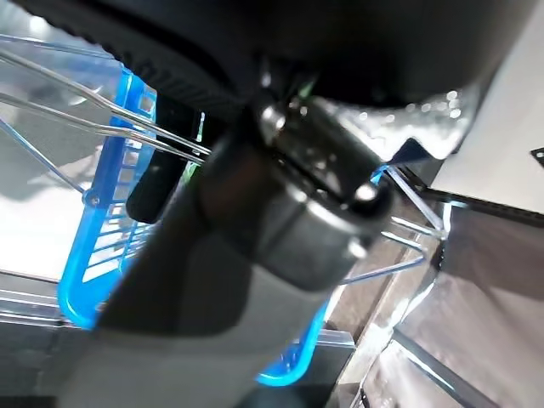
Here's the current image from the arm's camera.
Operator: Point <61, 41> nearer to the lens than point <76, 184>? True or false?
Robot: true
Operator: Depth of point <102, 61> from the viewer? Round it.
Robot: roughly 44 cm
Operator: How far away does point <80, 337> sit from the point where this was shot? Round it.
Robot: roughly 44 cm
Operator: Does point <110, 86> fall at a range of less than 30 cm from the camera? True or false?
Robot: false
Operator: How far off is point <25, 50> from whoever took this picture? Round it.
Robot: roughly 39 cm
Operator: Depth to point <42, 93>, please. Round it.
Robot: roughly 41 cm
